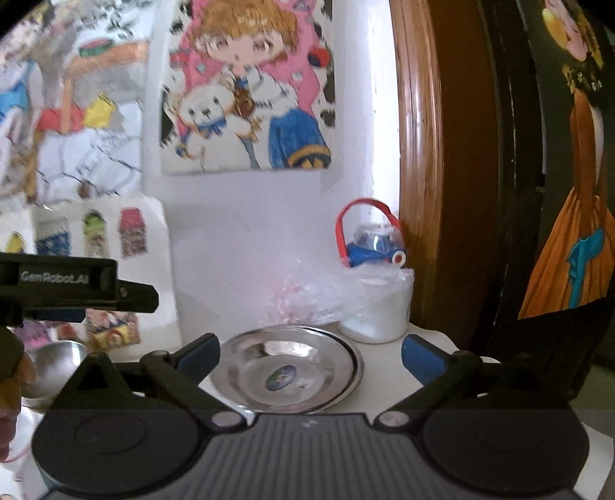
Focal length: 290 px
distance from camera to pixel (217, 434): 0.050 metres.
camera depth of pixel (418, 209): 0.402 metres.
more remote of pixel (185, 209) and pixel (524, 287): Pixel (524, 287).
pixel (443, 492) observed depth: 0.032 metres.
